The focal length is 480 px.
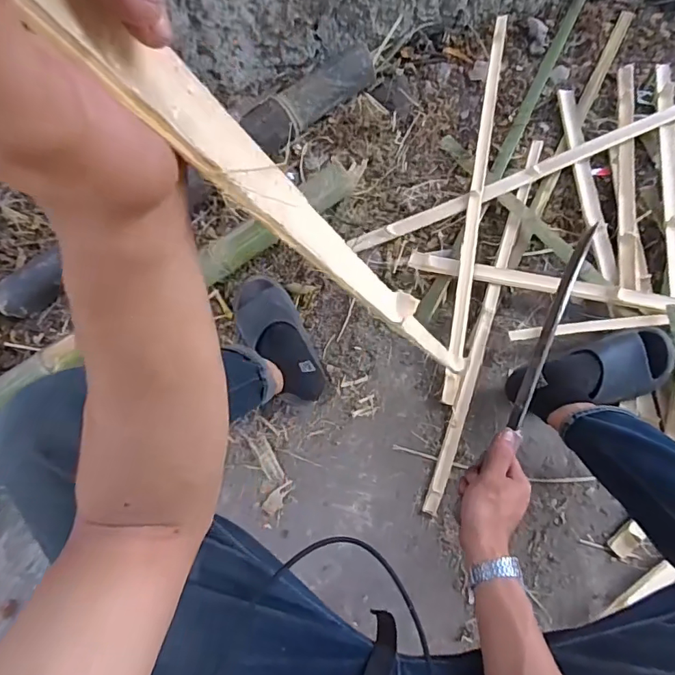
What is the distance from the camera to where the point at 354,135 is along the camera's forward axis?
3.403ft

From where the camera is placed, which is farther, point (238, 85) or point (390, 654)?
point (238, 85)

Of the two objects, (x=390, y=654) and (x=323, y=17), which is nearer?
(x=390, y=654)

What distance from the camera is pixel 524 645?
0.450 meters

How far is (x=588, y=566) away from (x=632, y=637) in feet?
1.139

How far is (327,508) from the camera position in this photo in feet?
2.887

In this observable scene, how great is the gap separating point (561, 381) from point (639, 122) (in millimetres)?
627

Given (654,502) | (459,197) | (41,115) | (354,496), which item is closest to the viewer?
(41,115)

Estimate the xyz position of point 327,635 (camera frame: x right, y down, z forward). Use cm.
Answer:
(-0.8, 29.2, 48.7)

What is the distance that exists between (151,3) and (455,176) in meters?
1.001

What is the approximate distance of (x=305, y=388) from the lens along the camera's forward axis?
88.9cm

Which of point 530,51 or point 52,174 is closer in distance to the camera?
point 52,174

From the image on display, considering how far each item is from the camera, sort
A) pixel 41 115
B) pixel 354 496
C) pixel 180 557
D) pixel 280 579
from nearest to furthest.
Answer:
pixel 41 115 → pixel 180 557 → pixel 280 579 → pixel 354 496

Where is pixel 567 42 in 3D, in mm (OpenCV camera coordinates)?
(523, -667, 1052)

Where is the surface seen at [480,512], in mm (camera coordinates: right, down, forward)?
(157, 191, 531)

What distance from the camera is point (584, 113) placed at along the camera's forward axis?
103.0 centimetres

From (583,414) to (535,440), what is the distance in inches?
6.88

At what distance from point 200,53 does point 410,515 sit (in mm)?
1012

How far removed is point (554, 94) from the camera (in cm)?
104.2

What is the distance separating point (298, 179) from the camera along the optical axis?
1.065m

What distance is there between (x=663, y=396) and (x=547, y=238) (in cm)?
36.2

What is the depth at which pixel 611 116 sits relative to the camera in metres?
1.029

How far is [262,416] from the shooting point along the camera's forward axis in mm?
953
